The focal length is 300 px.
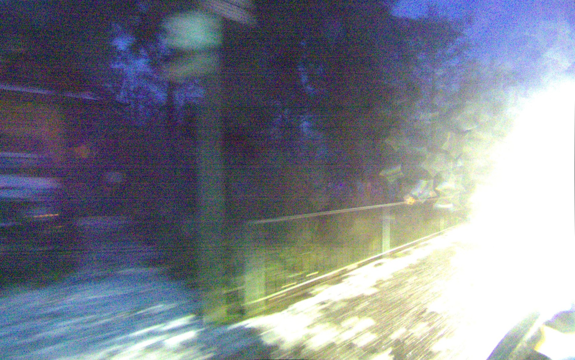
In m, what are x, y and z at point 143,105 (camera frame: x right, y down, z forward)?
(-7.57, -3.71, 16.11)

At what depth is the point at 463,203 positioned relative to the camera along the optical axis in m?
8.73

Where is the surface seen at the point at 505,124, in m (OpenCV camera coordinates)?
(34.45, -7.80, 46.17)

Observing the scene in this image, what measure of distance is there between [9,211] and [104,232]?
3078 millimetres

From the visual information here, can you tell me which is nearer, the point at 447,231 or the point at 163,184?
the point at 163,184

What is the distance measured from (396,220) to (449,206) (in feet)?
10.3

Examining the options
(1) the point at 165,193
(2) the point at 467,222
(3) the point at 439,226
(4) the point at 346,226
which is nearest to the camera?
(1) the point at 165,193

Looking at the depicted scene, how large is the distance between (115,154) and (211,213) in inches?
348

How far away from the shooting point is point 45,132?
9753mm

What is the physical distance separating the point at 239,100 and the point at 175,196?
1965 millimetres

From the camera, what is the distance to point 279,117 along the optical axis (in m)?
8.91

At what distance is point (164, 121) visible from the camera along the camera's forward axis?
1383 cm

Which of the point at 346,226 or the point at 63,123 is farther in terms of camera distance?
the point at 63,123

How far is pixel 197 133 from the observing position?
8170 millimetres

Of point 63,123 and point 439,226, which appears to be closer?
point 439,226

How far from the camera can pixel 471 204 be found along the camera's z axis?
9.35 meters

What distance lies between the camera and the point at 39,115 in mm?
9671

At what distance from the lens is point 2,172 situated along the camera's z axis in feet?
13.7

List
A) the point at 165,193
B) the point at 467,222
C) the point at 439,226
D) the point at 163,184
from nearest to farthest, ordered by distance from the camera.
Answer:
1. the point at 165,193
2. the point at 163,184
3. the point at 439,226
4. the point at 467,222

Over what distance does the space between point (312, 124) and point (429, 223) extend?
3.88 meters

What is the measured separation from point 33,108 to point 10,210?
827cm

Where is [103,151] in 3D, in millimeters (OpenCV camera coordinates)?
(-6362, -835, 10498)

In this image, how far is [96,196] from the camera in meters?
8.29
